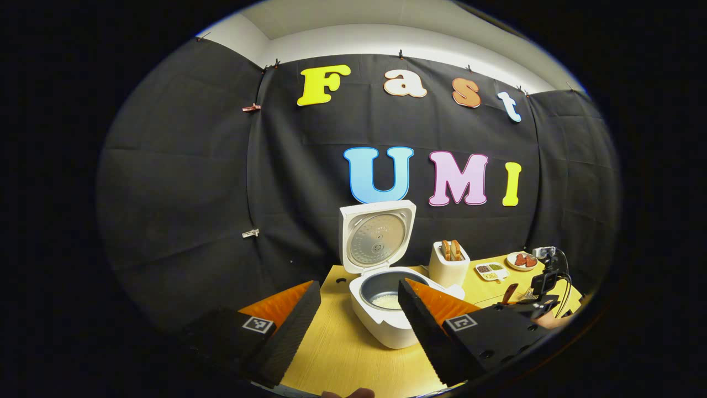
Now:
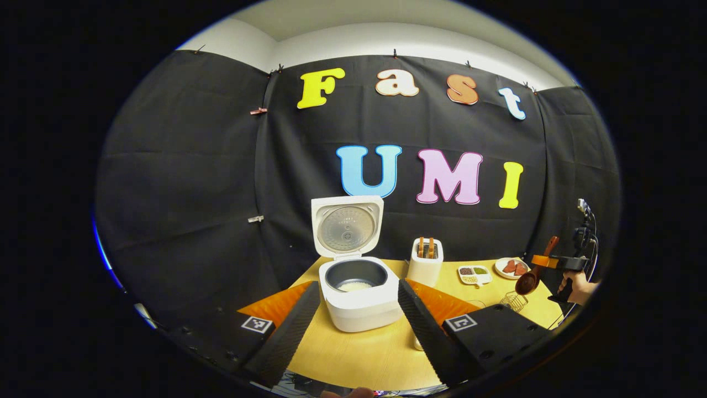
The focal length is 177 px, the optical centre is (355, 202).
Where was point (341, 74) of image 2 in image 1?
[347, 71]
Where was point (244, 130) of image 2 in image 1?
[236, 129]
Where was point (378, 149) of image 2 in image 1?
[389, 151]
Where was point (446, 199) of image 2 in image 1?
[457, 200]
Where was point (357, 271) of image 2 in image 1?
[388, 283]
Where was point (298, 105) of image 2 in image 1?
[298, 102]
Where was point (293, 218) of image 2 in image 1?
[293, 230]
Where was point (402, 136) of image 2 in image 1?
[412, 137]
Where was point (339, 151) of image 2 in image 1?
[347, 153]
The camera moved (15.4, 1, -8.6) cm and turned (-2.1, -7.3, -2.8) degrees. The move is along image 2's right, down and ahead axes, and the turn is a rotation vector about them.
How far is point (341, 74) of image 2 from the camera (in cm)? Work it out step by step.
Same point in image 1: (347, 71)
Lens distortion: too large to triangulate
Depth by eye: about 75.9 cm
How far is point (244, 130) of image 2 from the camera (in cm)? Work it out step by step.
Same point in image 1: (236, 129)
Lens distortion: too large to triangulate
Depth by eye: about 77.8 cm
